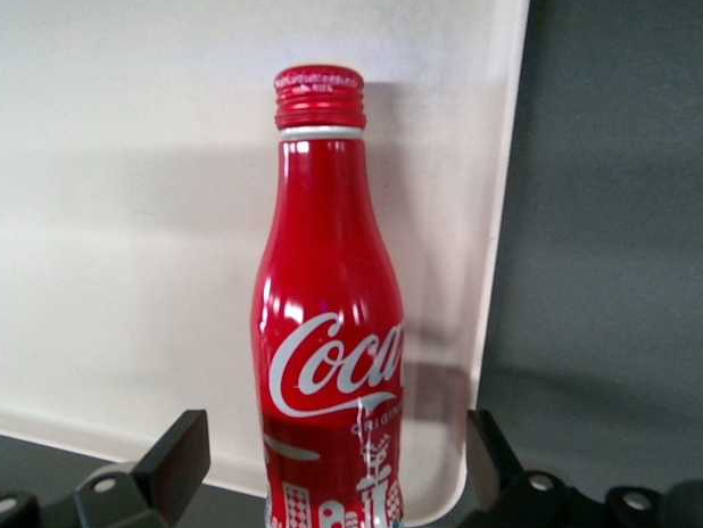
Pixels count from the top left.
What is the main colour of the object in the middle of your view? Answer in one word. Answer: Red
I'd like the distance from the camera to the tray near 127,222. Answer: about 20.3cm
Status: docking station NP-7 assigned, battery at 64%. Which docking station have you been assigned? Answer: NP-7
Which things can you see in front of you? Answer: A Coca-Cola bottle and a white tray
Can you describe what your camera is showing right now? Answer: A red Coca-Cola bottle with a screw cap lies in a white tray on a dark grey surface, with my black gripper fingers at the bottom edges.
